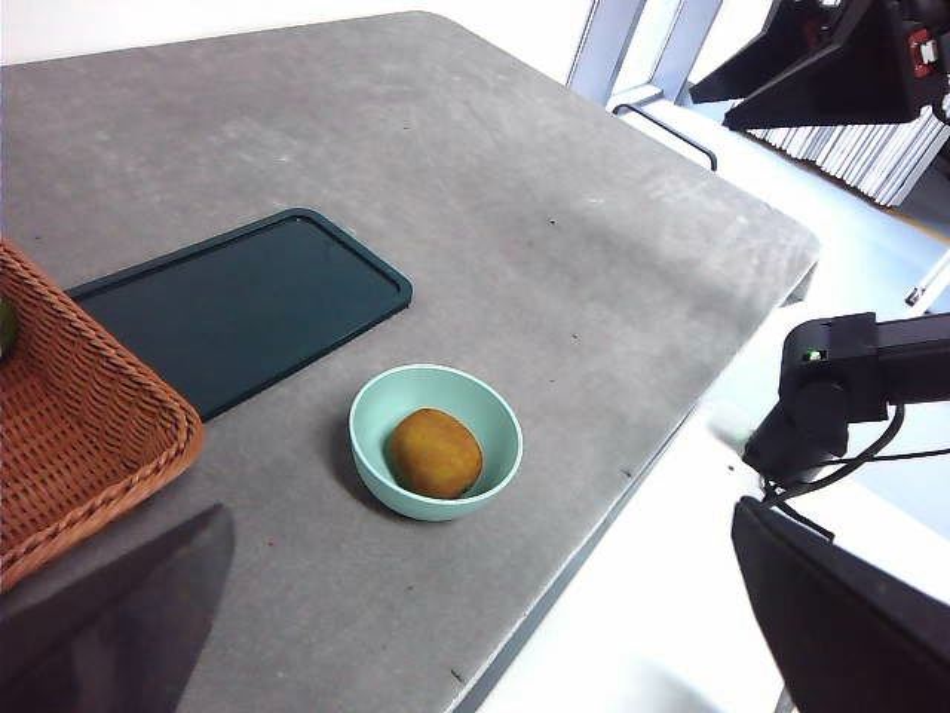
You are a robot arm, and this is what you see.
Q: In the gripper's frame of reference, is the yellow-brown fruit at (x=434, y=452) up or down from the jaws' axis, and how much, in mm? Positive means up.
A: -151
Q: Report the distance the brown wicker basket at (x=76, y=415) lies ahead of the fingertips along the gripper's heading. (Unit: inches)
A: 12
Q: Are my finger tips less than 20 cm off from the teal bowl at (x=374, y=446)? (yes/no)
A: No.
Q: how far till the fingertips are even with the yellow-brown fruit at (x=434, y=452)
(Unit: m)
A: 0.30
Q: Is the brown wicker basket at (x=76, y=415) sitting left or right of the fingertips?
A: left
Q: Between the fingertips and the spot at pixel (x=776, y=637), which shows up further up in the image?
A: The fingertips.
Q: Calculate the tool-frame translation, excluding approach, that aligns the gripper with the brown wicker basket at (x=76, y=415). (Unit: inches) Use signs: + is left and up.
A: (+11, -5)
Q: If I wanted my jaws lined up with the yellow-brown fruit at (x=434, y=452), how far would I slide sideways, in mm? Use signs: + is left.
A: +37
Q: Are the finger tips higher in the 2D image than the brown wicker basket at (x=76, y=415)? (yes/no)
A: No.
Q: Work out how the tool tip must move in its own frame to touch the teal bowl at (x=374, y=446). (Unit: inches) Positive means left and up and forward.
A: (+3, -6, +13)
